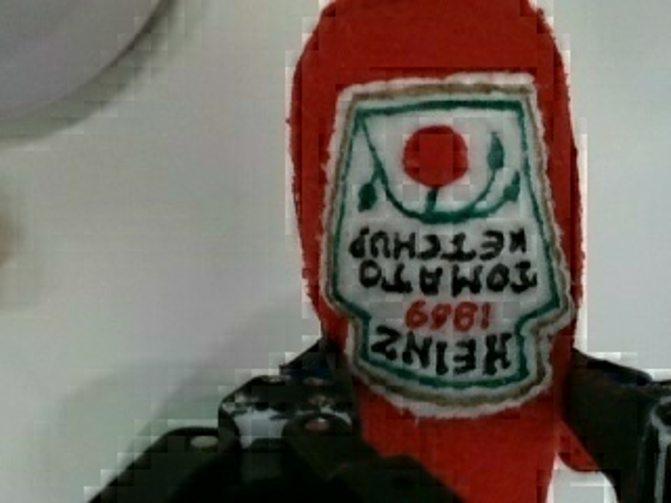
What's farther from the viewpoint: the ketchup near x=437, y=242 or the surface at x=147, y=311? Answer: The surface at x=147, y=311
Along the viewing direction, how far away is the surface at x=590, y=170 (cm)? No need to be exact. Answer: 30 centimeters
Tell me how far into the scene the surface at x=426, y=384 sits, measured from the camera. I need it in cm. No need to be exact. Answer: 14 centimeters
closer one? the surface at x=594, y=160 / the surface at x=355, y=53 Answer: The surface at x=355, y=53
